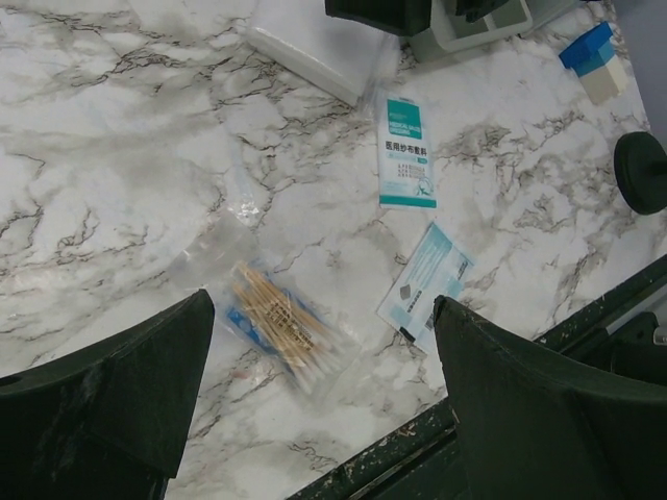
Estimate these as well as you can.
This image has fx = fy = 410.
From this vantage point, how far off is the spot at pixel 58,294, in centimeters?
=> about 22.7 centimeters
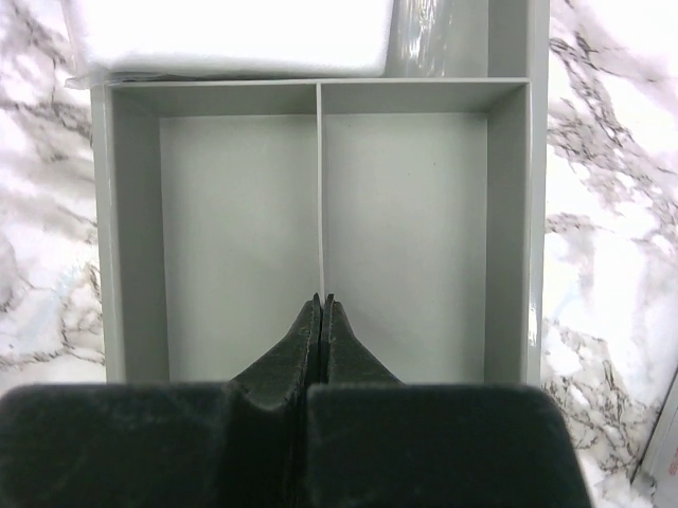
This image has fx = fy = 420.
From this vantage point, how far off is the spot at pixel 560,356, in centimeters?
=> about 25.5 centimeters
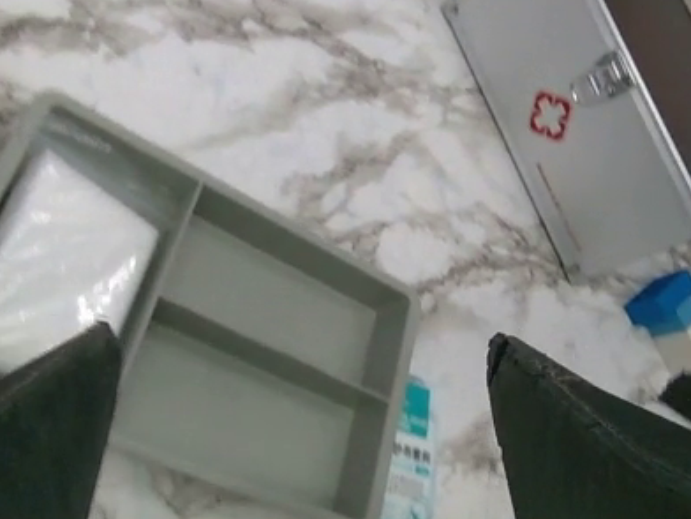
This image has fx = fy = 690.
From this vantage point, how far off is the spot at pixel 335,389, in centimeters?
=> about 37.7 centimeters
